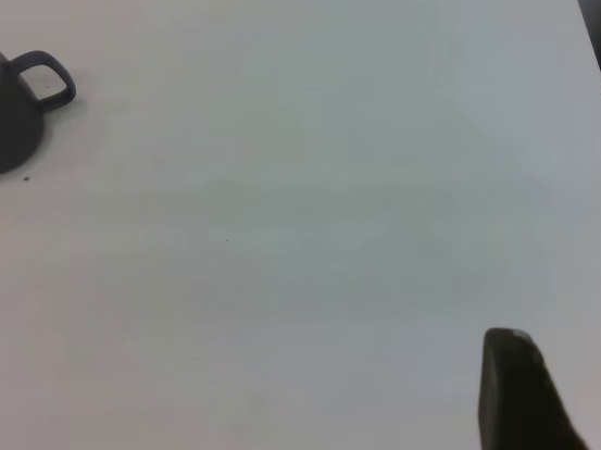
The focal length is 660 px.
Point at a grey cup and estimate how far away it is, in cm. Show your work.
Position in the image: (16, 120)
Edge pixels: (38, 51), (38, 149)
Apparent span = 149 - 51 = 98 px
True span ≈ 8.3 cm
Distance = focal length × true span / apparent span = 660 × 8.3 / 98 = 55.9 cm
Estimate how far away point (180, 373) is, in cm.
47.1
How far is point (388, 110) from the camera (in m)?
0.589
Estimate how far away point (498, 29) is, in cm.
63.6
